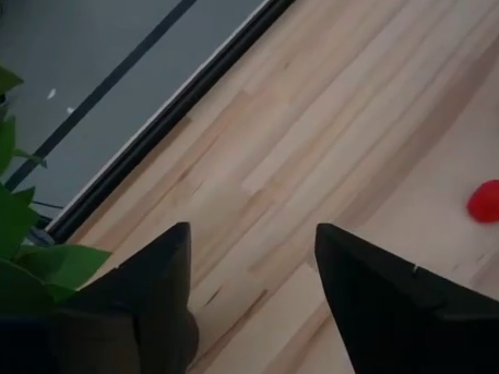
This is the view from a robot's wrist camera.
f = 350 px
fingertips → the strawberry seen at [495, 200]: 344 mm.
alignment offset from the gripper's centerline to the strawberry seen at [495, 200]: 255 mm to the right, 78 mm down.
